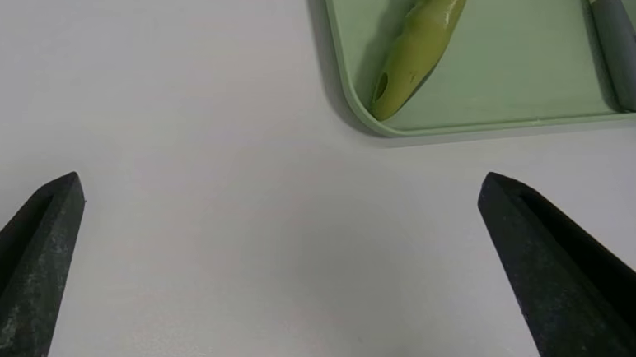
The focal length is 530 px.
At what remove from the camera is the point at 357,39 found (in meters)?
0.33

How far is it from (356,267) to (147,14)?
0.18m

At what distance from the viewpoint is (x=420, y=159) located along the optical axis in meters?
0.34

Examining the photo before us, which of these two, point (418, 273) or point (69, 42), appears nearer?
point (69, 42)

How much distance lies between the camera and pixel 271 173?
0.29 m

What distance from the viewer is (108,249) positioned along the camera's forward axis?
24.6 centimetres

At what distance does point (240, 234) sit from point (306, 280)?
44 mm

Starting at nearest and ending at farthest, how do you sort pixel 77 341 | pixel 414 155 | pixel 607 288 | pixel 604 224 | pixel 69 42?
pixel 607 288 → pixel 77 341 → pixel 69 42 → pixel 414 155 → pixel 604 224

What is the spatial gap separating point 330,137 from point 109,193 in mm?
129

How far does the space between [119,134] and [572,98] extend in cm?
30.8

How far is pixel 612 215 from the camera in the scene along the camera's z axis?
0.39 m

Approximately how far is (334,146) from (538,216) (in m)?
0.20

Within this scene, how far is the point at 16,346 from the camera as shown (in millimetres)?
77

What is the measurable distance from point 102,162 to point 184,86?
6.0 centimetres

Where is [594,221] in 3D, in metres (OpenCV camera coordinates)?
(0.181, 0.030, 0.384)

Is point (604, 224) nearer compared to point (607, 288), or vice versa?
point (607, 288)

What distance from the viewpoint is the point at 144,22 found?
278 millimetres

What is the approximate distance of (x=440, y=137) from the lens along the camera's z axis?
34.5 cm

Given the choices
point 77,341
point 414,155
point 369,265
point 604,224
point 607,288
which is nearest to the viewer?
point 607,288

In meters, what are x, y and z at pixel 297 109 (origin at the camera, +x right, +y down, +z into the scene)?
(-0.013, -0.039, 0.306)

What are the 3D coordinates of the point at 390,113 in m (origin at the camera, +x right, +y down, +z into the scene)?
(0.039, -0.036, 0.309)

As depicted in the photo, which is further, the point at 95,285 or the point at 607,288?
the point at 95,285

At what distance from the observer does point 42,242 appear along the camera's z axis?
0.09 m
